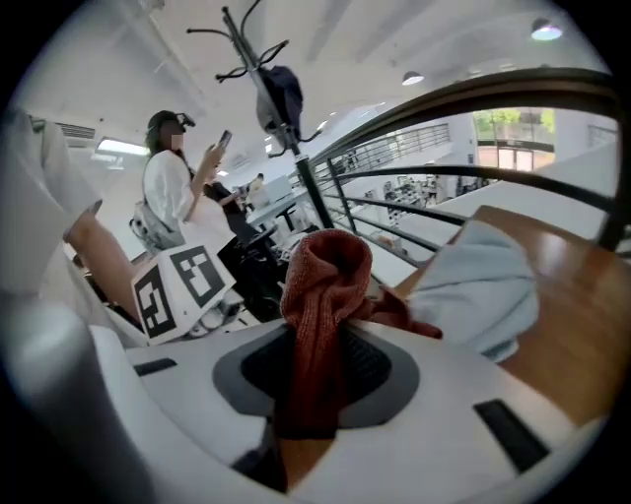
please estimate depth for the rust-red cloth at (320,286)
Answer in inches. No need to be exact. Approximately 4 inches.
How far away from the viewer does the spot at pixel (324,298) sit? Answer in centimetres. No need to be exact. Approximately 9 centimetres.
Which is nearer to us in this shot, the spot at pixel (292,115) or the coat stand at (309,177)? The spot at pixel (292,115).
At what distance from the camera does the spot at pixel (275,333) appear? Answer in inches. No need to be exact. Approximately 3 inches.
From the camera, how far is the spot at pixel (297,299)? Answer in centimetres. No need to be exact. Approximately 10 centimetres.
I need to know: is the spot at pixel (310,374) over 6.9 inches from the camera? No.
